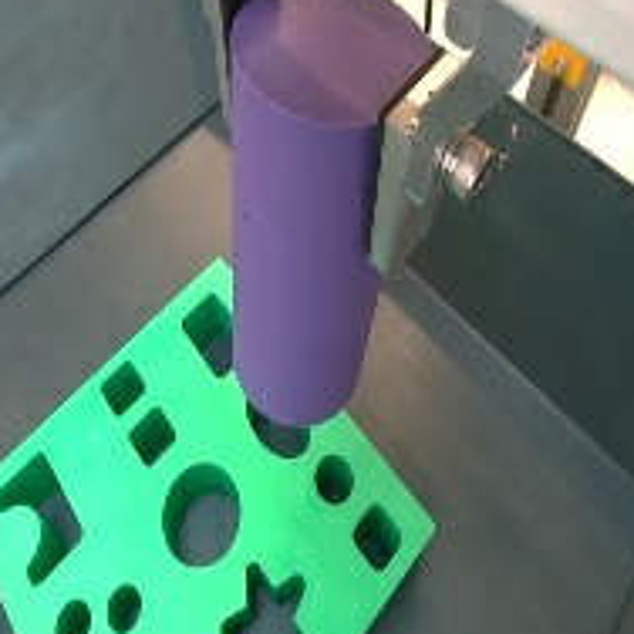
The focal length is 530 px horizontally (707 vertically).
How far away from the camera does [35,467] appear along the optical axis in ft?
1.21

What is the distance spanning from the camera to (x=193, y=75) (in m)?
0.56

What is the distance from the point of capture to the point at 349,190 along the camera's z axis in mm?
119

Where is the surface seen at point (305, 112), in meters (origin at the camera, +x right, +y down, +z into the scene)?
(-0.003, -0.032, 0.109)

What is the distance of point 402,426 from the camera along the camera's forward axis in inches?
17.14

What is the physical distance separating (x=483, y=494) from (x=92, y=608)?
28.4cm

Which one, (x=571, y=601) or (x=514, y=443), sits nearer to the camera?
(x=571, y=601)

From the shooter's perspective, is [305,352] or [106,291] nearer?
[305,352]

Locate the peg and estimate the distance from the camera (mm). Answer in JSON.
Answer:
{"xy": [305, 237], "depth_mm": 128}

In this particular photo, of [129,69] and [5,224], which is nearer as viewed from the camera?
[5,224]

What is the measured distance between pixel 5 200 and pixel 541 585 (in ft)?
1.66

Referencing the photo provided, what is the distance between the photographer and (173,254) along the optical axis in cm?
49.6

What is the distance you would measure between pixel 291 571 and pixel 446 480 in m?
0.14

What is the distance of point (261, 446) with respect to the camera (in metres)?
0.37

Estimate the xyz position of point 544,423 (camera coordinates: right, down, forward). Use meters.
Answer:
(0.184, 0.064, 0.441)

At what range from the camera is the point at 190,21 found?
21.59 inches

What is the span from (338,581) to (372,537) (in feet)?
0.18

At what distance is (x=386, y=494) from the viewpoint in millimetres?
363
